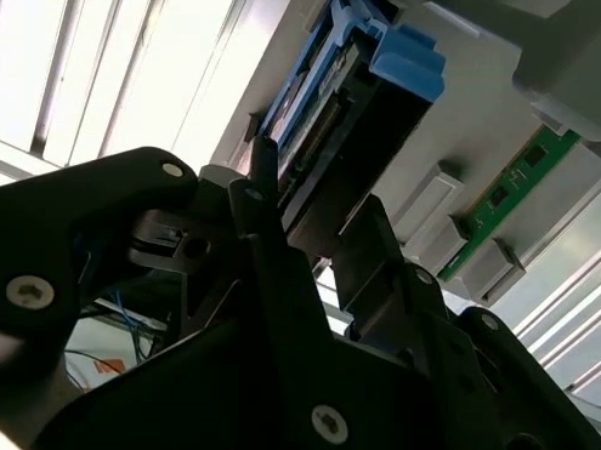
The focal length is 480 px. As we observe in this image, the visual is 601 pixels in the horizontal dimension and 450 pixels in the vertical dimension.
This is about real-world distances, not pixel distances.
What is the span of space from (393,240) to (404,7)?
5.81 inches

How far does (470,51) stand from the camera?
0.252 meters

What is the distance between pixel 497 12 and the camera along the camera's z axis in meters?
0.163

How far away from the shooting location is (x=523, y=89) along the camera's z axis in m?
0.131

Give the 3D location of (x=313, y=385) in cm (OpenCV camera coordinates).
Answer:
(0.2, 2.3, 6.9)

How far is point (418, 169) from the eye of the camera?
28.5cm

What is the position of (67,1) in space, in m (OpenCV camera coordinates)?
(-0.124, -0.119, 0.247)

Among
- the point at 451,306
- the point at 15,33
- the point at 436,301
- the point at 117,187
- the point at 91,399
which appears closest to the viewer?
the point at 91,399

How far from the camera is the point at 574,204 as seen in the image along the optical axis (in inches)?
11.76

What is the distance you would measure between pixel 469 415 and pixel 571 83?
0.296 ft

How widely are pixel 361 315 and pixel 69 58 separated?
23.1 centimetres

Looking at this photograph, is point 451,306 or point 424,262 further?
point 451,306

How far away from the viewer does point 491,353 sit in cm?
11.5

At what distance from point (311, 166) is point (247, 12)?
150 mm

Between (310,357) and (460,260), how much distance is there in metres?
0.235

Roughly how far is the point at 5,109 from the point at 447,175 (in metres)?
0.264

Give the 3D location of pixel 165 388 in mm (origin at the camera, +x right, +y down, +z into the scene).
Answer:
(-19, 23, 66)

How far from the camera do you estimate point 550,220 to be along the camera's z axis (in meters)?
0.305

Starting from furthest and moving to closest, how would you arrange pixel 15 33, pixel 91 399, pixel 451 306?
pixel 451 306 > pixel 15 33 > pixel 91 399

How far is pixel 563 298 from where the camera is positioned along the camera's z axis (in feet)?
1.136

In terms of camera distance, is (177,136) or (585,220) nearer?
(177,136)

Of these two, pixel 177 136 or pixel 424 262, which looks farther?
pixel 424 262

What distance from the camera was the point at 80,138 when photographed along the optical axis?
28.9 cm
